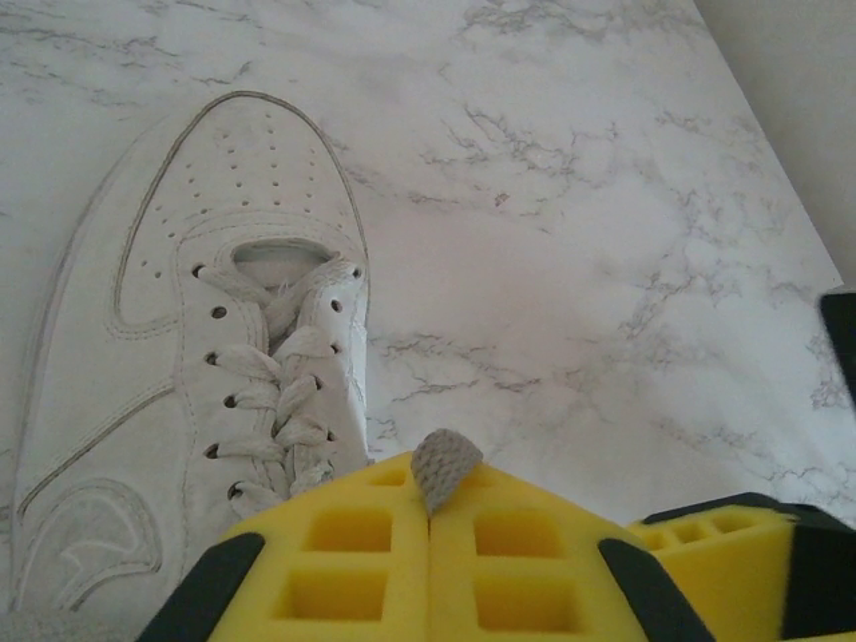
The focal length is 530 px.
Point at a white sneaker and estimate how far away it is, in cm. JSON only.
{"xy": [197, 397], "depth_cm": 12.2}
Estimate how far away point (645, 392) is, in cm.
31.0
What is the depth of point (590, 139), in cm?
37.2
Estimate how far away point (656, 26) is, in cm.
49.7
